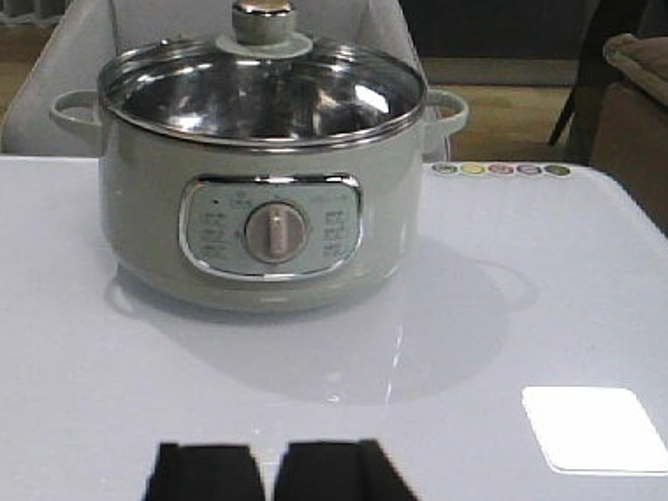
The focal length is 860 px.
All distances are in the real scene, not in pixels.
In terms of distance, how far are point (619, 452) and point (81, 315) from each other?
364 millimetres

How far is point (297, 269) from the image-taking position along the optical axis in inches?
22.36

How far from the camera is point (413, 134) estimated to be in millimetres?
600

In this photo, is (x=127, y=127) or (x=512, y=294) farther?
(x=512, y=294)

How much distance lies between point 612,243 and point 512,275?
11.2 centimetres

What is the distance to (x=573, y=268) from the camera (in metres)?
0.717

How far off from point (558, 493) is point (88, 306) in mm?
339

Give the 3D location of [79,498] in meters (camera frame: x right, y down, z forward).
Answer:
(-0.136, 0.133, 0.454)

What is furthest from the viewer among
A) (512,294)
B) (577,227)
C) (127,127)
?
(577,227)

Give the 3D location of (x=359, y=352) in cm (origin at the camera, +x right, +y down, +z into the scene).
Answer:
(1.7, 7.0, 59.2)

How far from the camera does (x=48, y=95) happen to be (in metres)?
0.894

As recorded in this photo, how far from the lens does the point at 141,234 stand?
586 millimetres

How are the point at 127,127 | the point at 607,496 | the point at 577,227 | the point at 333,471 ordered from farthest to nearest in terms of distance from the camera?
1. the point at 577,227
2. the point at 127,127
3. the point at 607,496
4. the point at 333,471

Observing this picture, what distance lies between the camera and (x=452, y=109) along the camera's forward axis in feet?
2.209

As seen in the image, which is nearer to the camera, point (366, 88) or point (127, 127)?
point (127, 127)

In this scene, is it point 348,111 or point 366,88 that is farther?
point 366,88

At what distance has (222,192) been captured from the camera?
0.541m

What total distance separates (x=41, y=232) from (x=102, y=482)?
30.1 centimetres

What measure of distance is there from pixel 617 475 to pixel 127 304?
0.343m

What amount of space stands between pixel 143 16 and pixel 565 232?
0.508m

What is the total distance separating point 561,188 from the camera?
848 millimetres

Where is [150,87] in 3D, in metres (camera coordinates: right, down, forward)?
(-0.129, -0.115, 0.605)

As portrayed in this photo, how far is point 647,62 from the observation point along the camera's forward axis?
1.552 meters
